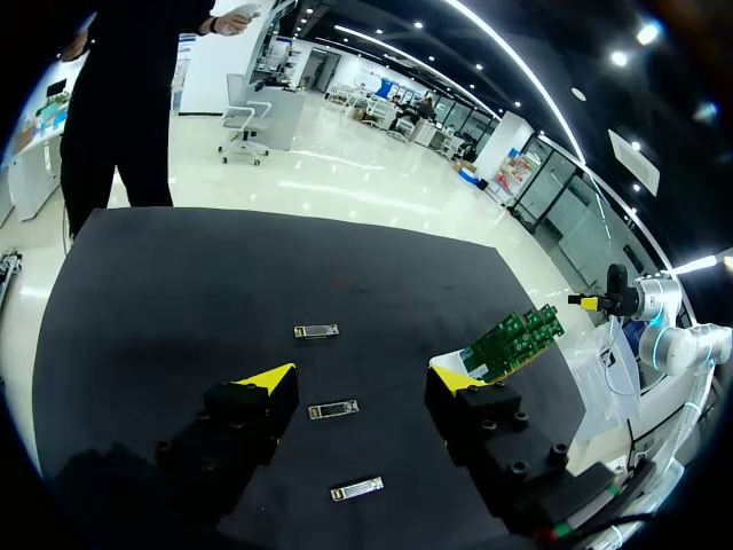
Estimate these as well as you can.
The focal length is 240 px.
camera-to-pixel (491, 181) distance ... 5.02 metres
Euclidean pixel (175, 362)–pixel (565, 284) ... 5.33 metres
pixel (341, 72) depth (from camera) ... 4.24 metres
